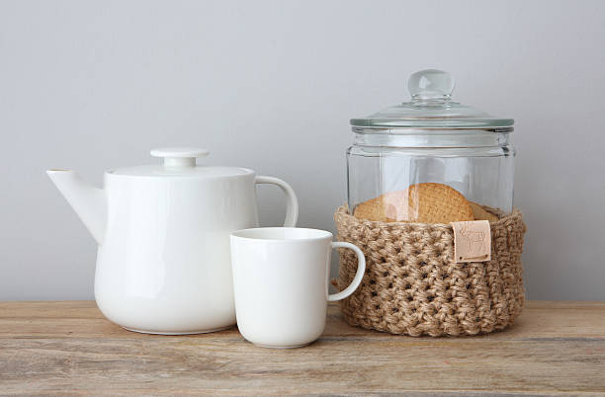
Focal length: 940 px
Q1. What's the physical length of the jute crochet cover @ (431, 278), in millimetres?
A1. I'd say 152 mm.

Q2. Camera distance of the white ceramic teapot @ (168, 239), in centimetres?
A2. I'd say 77.4 cm.

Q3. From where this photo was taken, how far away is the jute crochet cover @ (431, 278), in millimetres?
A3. Close to 769 mm.

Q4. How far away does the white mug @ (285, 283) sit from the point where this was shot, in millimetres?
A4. It's 748 mm away.

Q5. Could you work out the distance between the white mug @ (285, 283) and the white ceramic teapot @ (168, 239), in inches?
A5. Looks like 4.2 in.

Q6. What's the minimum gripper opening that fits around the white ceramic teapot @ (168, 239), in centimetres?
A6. Looks like 18.9 cm.

